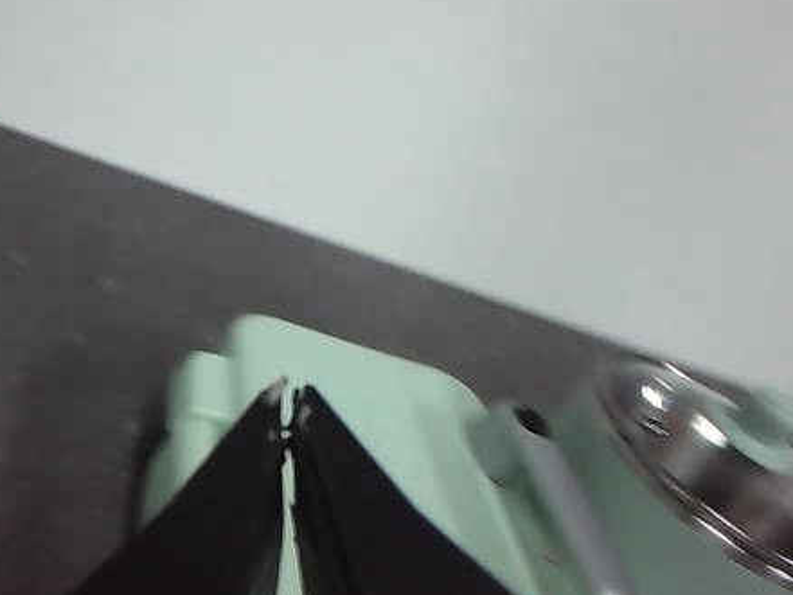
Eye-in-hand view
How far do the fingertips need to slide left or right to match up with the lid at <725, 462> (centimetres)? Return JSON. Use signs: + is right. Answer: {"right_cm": 22.7}
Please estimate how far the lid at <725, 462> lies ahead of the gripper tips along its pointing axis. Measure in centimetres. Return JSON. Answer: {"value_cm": 25.2}
